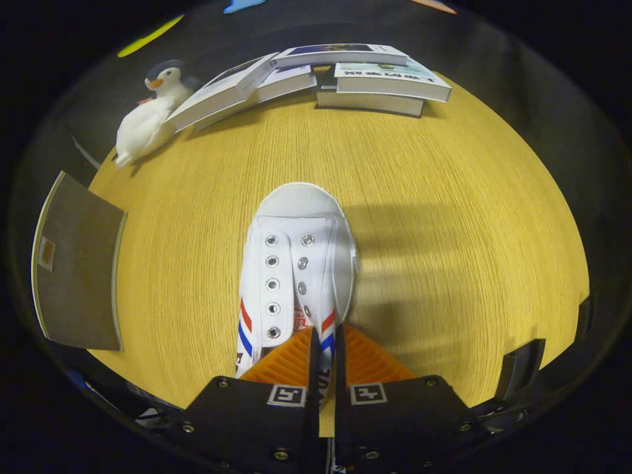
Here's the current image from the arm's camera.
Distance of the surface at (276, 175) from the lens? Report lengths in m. 0.246m
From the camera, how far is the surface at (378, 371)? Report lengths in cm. 8.2cm
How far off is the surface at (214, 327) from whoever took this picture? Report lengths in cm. 19.0cm
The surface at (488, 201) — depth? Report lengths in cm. 18.9cm
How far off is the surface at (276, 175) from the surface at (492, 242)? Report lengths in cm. 25.9cm
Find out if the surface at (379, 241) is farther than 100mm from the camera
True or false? True
